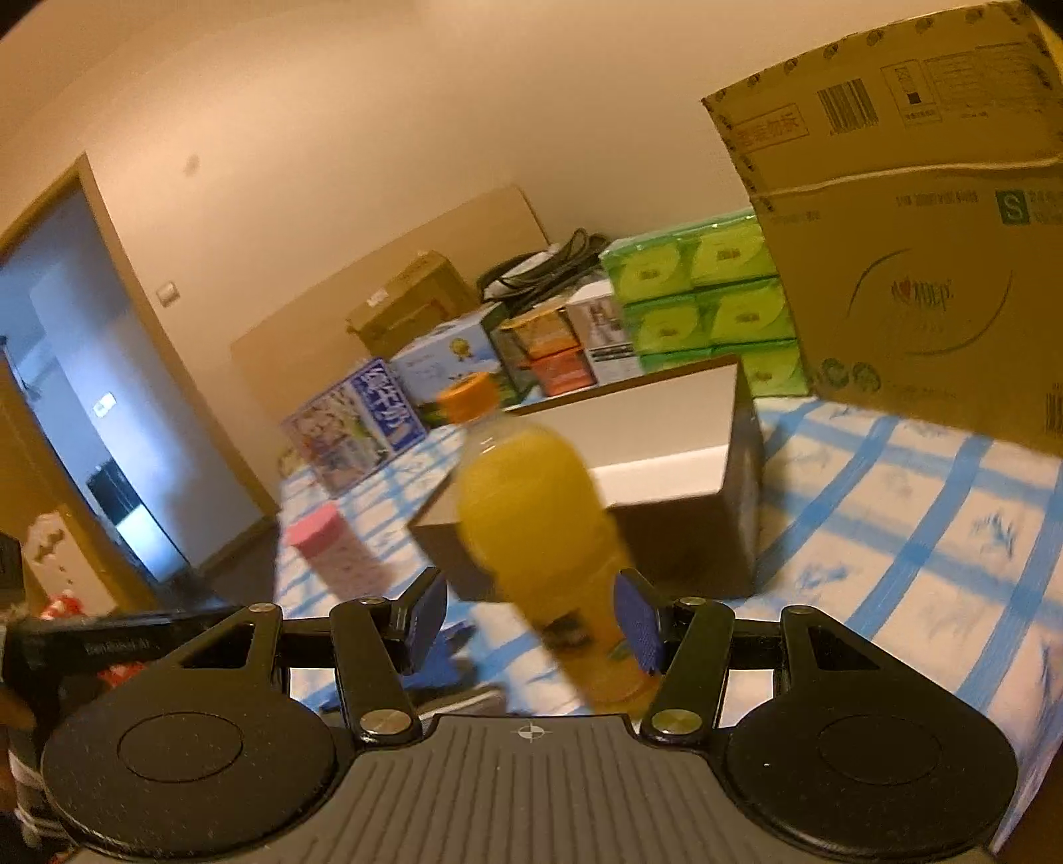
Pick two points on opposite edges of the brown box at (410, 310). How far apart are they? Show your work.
Real size ≈ 41.6 cm
Opposite edges: (366, 347), (458, 273)
Size in the image = sqrt((458 - 366)^2 + (347 - 273)^2) = 118 px
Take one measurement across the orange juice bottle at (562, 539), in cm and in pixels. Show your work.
Real size ≈ 8.1 cm
Opposite edges: (494, 577), (608, 515)
Size in the image = sqrt((608 - 494)^2 + (577 - 515)^2) = 130 px
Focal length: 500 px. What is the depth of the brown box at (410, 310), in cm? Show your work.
Depth = focal length * real size / size in the image = 500 * 41.6 / 118 = 176.3 cm
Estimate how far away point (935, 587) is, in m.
0.28
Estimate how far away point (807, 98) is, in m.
0.31
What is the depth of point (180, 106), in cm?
126.0
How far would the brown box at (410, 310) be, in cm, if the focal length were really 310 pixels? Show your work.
Depth = focal length * real size / size in the image = 310 * 41.6 / 118 = 109.3 cm
